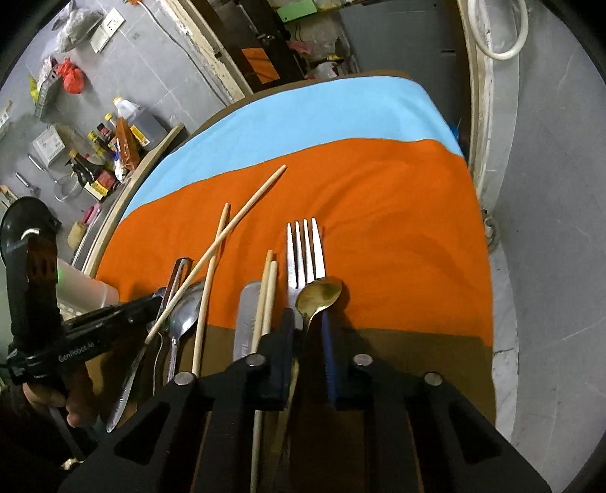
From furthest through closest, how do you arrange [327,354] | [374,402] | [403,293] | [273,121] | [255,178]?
[273,121] > [255,178] > [403,293] > [327,354] > [374,402]

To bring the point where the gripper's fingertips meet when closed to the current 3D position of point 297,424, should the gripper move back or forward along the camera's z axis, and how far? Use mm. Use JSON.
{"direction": "back", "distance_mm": 36}

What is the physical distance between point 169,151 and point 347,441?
83.0 cm

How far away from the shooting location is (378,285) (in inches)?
4.69

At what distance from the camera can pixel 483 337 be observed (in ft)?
0.300

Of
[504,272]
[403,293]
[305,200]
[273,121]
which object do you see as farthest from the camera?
[504,272]

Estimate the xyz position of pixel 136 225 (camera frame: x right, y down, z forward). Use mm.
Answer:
(-245, -45, 274)

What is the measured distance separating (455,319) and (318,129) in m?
0.197

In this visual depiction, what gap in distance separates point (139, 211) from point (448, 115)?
120.6 centimetres

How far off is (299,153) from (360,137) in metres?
0.055

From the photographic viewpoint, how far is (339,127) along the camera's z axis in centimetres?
19.4

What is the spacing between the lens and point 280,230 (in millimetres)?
161

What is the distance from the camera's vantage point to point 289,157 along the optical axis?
197 millimetres

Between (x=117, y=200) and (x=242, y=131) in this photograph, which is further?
(x=117, y=200)

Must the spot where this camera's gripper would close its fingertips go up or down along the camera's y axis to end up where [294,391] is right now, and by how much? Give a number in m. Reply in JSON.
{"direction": "down", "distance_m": 0.032}

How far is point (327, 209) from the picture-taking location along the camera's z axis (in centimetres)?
15.4

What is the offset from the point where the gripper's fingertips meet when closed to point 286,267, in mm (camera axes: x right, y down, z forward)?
(-13, -30, 17)

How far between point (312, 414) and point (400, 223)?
0.381ft

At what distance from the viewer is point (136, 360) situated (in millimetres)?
144

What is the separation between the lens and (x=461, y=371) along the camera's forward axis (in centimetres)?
8.4

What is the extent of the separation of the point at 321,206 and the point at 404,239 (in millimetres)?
61

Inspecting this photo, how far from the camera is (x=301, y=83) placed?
27.1 centimetres

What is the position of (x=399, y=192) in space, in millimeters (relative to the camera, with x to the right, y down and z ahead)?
(62, -42, 141)

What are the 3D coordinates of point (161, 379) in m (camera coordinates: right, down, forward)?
(-0.108, 0.093, 0.133)

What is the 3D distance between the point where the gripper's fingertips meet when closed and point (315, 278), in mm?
25

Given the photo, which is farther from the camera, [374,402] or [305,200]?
[305,200]
